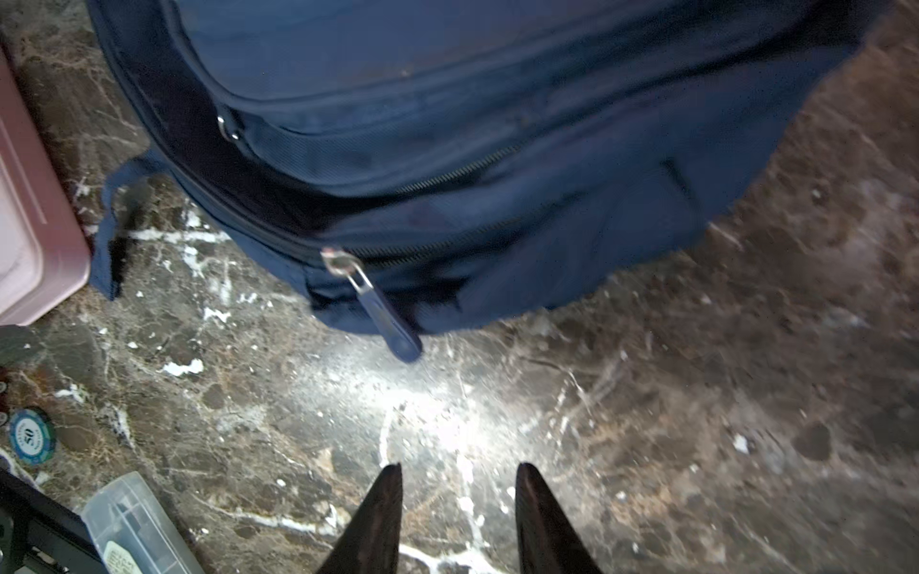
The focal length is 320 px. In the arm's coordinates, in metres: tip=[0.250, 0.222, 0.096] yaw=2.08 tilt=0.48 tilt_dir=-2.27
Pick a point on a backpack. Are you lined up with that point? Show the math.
Backpack: pixel (448, 99)
Spot straight below the gripper: (483, 390)
Error right in the picture ≈ -0.009 m
Error up in the picture ≈ 0.114 m
Picture right, in the arm's axes = (cos(yaw), sin(yaw)) = (cos(2.08), sin(2.08)) = (-0.487, 0.873)
Picture up, in the arm's axes = (-sin(yaw), cos(yaw)) = (-0.873, -0.487)
Move = error right × picture right + error up × picture up = -0.009 × (-0.487, 0.873) + 0.114 × (-0.873, -0.487) = (-0.095, -0.063) m
Target = tip + move = (0.250, 0.222) + (-0.095, -0.063) = (0.155, 0.159) m
Length of the move = √((-0.095)² + (-0.063)²) = 0.114 m
Lined up (within 0.02 m)? 0.114 ≥ 0.02, so no
